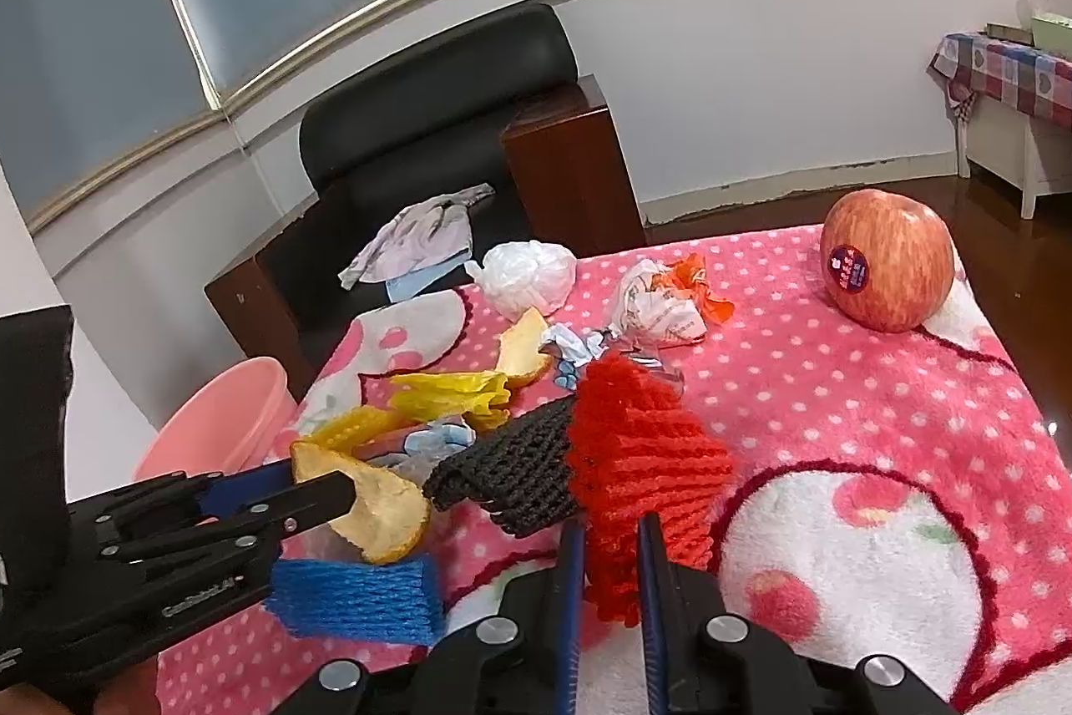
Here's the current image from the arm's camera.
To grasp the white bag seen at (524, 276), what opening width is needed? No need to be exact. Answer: 7 centimetres
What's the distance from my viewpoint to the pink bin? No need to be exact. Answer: 45 centimetres
